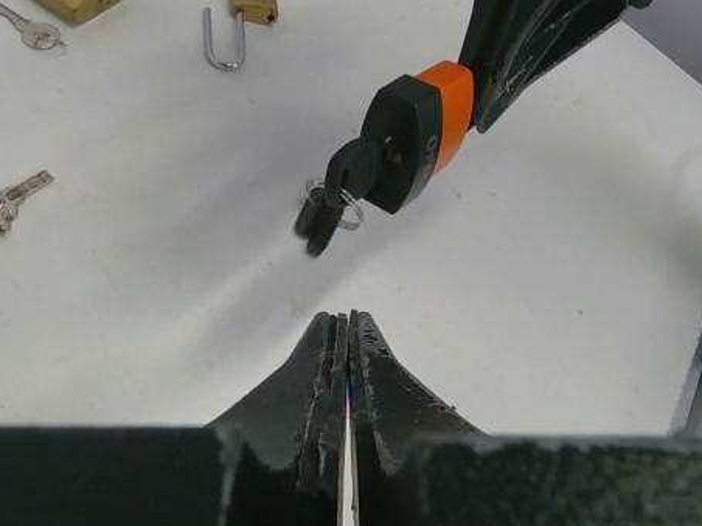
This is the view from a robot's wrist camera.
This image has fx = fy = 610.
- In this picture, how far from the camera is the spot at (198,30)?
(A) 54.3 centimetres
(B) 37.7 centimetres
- B
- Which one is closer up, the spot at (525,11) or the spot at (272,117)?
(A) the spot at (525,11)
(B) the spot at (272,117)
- A
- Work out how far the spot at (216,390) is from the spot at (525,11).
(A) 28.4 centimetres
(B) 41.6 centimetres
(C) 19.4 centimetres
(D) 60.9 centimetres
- C
